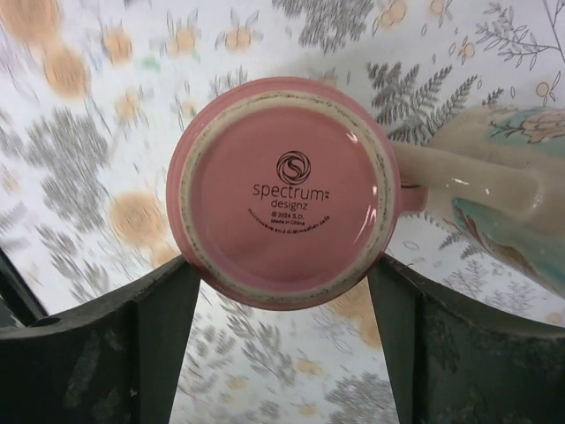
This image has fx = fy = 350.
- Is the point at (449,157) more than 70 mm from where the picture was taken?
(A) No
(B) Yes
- (B) Yes
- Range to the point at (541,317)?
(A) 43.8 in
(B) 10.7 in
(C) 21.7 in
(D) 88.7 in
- (B) 10.7 in
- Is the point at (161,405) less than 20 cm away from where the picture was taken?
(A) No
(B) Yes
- (B) Yes
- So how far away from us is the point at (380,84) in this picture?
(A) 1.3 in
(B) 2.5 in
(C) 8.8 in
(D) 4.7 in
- (C) 8.8 in
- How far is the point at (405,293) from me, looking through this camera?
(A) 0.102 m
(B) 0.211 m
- (A) 0.102 m
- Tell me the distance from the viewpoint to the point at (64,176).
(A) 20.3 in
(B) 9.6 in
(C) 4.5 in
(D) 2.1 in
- (B) 9.6 in
